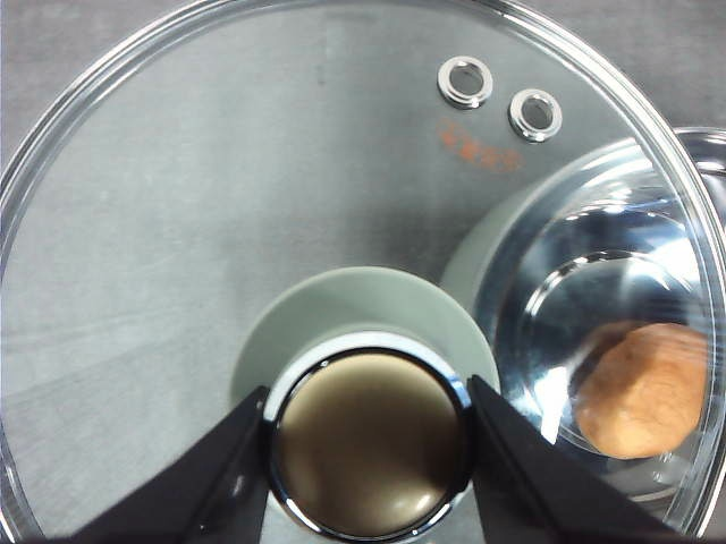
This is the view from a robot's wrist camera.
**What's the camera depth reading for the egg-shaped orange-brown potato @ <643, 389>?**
about 291mm

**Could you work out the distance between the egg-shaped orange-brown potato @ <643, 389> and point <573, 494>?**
about 252mm

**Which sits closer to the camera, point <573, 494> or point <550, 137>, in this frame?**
point <573, 494>

